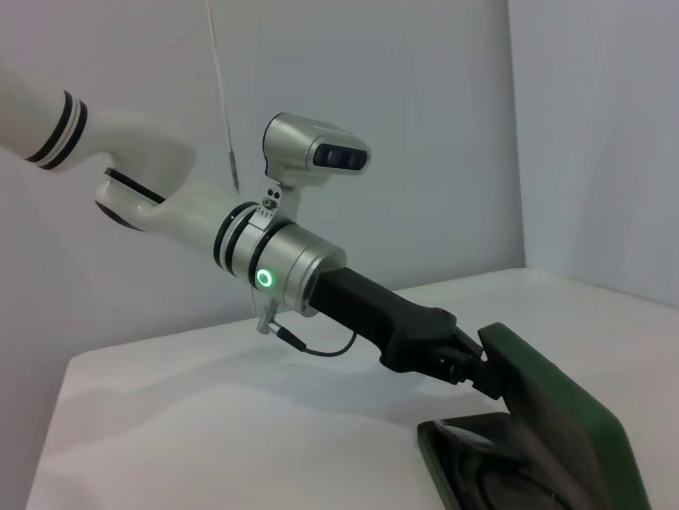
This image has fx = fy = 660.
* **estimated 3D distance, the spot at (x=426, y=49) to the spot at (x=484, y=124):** 12.9 centimeters
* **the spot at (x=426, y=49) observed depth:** 82.8 centimeters
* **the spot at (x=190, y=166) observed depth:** 51.9 centimeters
